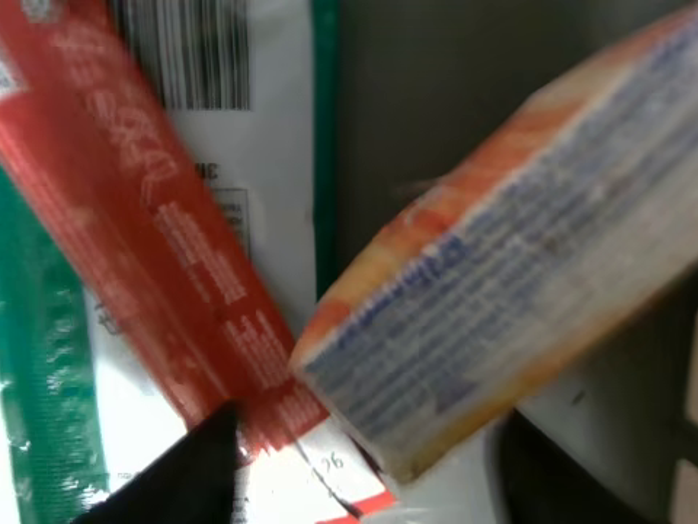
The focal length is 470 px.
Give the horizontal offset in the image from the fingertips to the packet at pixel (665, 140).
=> Approximately 3.7 centimetres to the right.
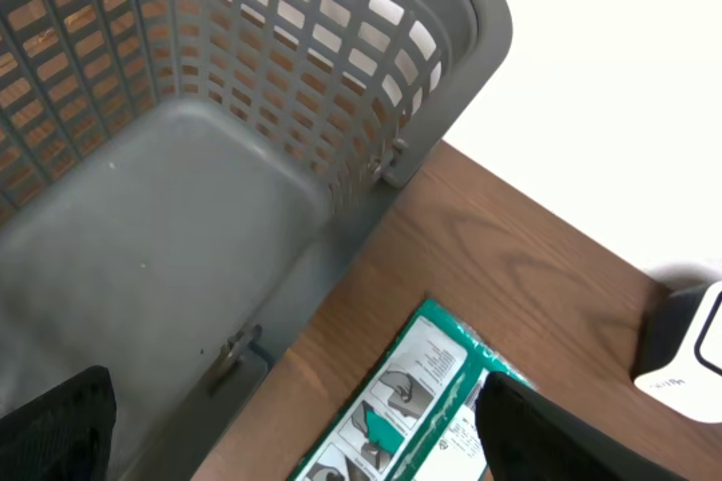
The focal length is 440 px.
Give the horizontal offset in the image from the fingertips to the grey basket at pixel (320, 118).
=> Approximately 1.9 centimetres to the right.
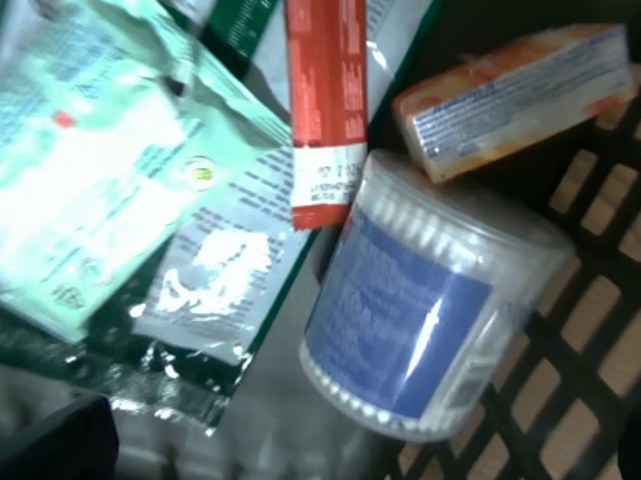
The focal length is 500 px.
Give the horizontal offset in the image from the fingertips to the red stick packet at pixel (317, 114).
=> Approximately 2.1 centimetres to the left.
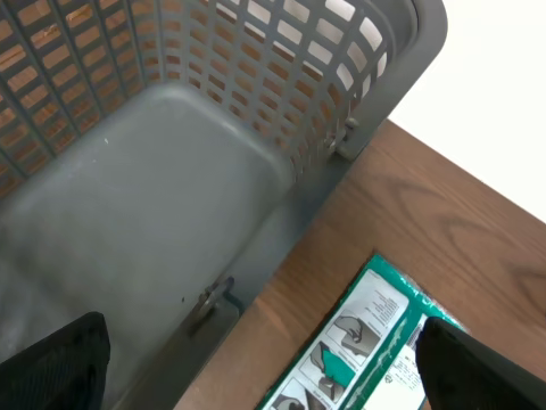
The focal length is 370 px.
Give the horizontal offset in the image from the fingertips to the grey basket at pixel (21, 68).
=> Approximately 21.1 centimetres to the left.
